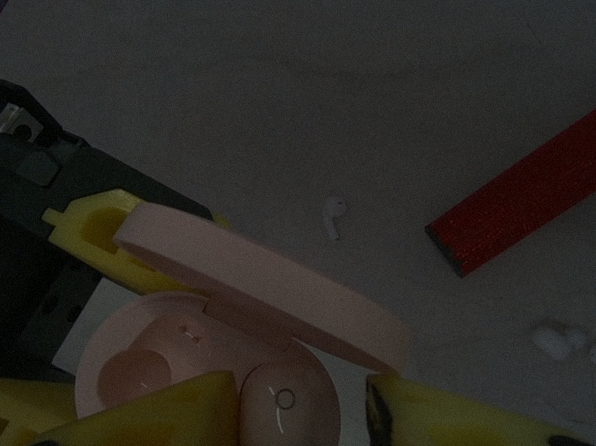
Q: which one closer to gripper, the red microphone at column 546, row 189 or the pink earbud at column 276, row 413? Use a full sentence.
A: From the fingertips, the nearer of the red microphone at column 546, row 189 and the pink earbud at column 276, row 413 is the pink earbud.
